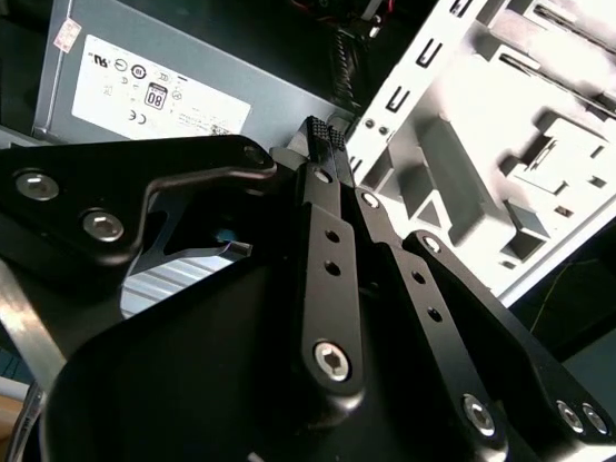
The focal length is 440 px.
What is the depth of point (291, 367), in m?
0.064
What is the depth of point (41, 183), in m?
0.076
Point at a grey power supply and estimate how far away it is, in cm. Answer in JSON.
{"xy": [165, 47], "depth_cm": 19.2}
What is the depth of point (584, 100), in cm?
34.9
